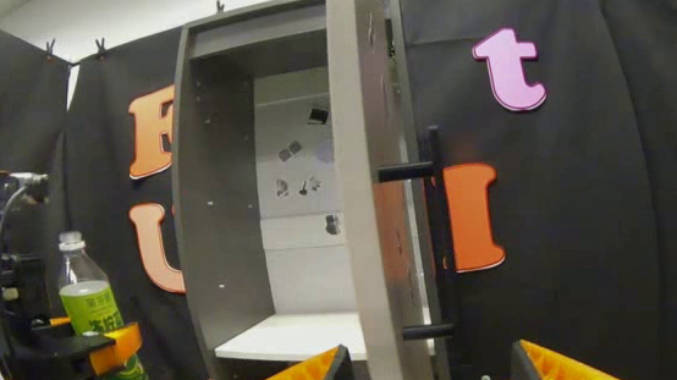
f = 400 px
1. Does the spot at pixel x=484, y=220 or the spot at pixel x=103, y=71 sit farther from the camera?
The spot at pixel x=103, y=71
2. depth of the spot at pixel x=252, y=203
Roughly 33.4 in
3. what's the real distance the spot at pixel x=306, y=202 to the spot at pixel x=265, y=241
Roughly 5.4 in
